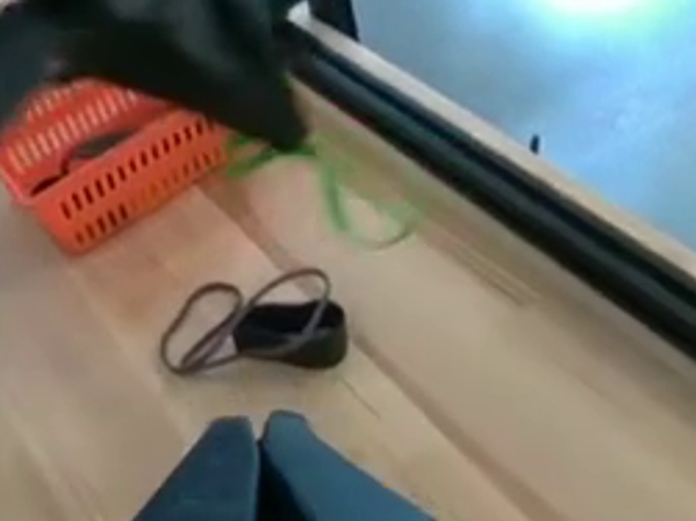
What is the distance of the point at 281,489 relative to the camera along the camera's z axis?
83 millimetres

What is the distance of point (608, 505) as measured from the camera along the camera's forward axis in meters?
0.349

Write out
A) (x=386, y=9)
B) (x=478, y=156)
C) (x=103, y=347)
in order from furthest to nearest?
(x=386, y=9)
(x=478, y=156)
(x=103, y=347)

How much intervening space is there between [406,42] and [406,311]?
171.6 centimetres

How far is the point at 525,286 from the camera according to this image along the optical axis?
42.5 centimetres

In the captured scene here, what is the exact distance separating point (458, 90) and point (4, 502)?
1.647 metres

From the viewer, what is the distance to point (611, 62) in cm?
190.0

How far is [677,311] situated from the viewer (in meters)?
0.386

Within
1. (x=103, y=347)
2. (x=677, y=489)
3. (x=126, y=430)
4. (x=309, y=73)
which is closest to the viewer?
(x=677, y=489)

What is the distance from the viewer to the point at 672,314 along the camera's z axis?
0.387m

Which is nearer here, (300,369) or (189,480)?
(189,480)

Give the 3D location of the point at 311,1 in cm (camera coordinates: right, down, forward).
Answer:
(-2.6, -16.7, 59.4)

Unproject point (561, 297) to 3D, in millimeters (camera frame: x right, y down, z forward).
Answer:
(91, 17, 418)

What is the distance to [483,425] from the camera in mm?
379

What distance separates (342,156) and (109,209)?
130 millimetres

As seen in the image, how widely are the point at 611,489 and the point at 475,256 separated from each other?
0.129m

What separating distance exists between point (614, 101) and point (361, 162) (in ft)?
4.697

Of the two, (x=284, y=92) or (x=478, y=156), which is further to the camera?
(x=478, y=156)

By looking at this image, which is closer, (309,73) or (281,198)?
(281,198)

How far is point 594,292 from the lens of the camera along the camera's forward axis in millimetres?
418

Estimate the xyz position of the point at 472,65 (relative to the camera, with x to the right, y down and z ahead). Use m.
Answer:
(0.247, -0.403, 1.967)

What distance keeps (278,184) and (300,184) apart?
13 millimetres

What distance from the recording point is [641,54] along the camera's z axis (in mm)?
1907
